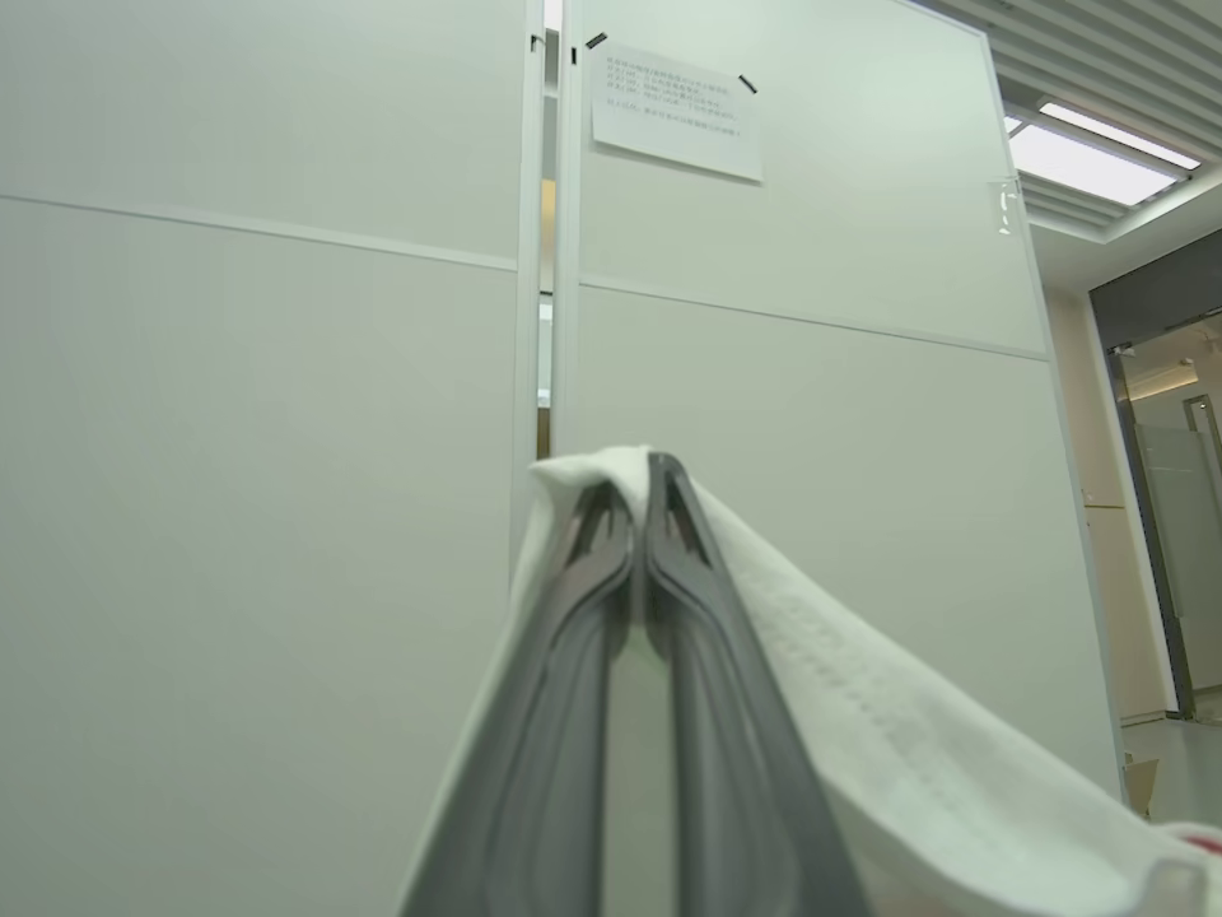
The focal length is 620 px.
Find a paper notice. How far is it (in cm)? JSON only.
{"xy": [675, 113], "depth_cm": 102.0}
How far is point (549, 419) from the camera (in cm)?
82.0
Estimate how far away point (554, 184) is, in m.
0.91
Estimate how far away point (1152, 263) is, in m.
3.63
